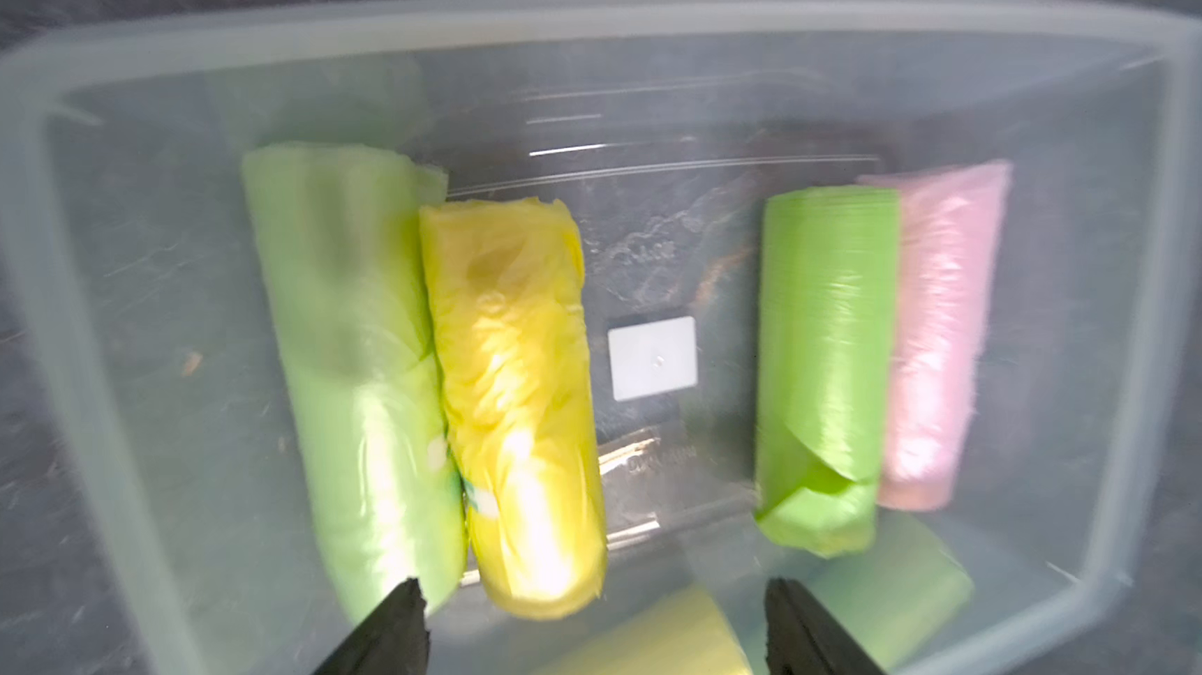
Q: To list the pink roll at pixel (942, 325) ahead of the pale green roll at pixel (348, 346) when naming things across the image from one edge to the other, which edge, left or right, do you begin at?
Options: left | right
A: right
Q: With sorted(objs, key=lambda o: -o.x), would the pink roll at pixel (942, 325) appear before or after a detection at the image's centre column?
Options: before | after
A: before
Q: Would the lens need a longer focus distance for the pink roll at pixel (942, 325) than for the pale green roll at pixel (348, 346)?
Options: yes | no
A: yes
